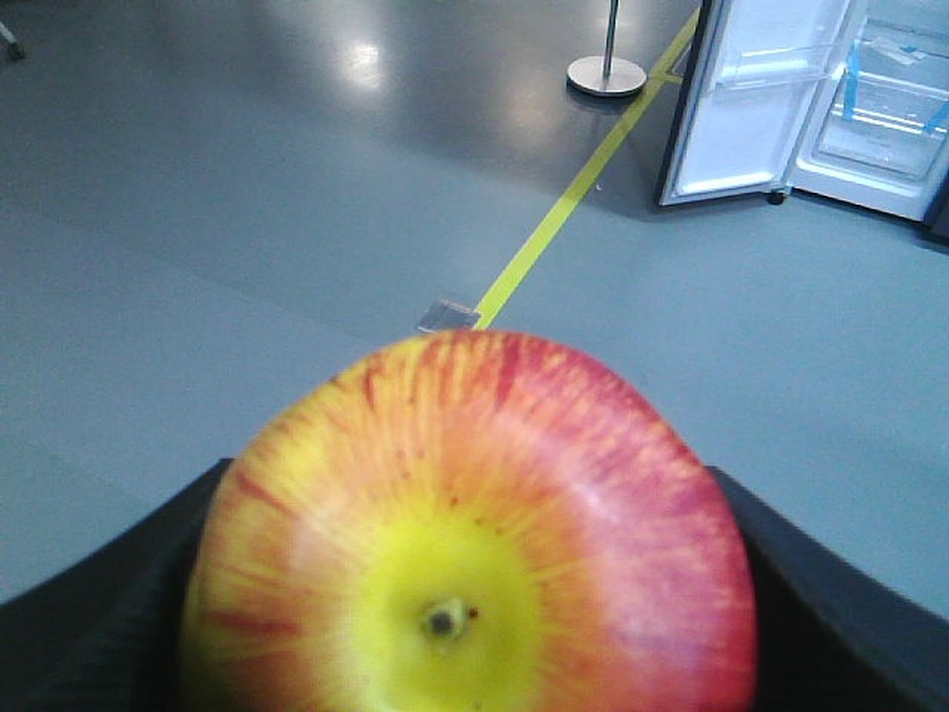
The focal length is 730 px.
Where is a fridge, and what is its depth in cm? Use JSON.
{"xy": [819, 97], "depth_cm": 188.2}
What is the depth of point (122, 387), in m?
1.549
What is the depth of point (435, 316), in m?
1.733
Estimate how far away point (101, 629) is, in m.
0.075
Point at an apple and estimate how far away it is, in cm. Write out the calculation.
Pixel: (472, 527)
Edge pixels: (206, 521), (733, 521)
Apparent size = 733 - 206 = 527 px
True size ≈ 6.6 cm
Depth = focal length × true size / apparent size = 730 × 6.6 / 527 = 9.1 cm
